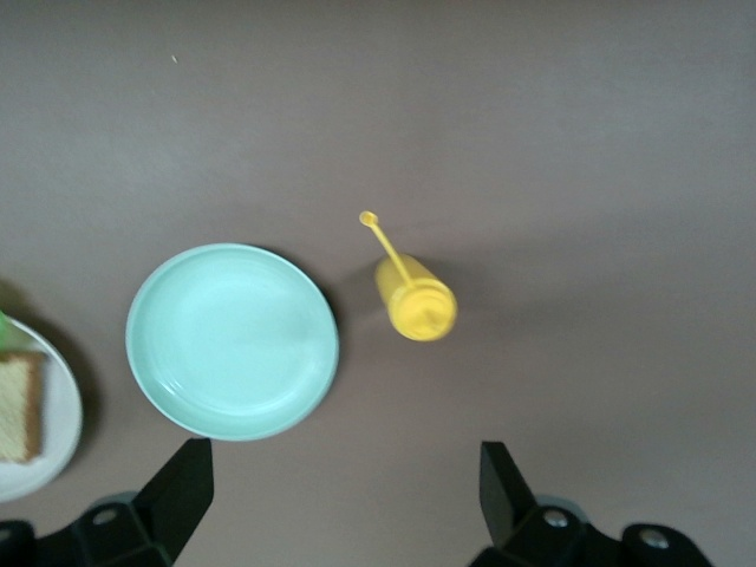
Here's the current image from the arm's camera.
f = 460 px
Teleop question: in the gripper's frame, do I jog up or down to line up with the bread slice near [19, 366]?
down
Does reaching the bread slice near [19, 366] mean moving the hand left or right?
left
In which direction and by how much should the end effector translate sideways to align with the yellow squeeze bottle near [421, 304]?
40 millimetres to the right
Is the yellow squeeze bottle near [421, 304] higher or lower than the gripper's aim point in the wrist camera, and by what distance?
28 millimetres up
